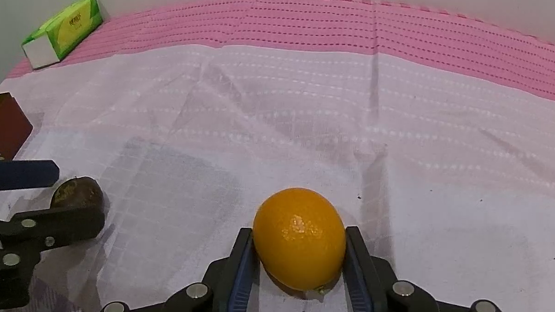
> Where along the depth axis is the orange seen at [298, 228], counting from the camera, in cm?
10 centimeters
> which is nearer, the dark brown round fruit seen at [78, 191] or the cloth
the dark brown round fruit
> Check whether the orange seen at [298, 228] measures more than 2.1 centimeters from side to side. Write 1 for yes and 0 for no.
1
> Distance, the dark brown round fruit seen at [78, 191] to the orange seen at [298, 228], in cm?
12 centimeters
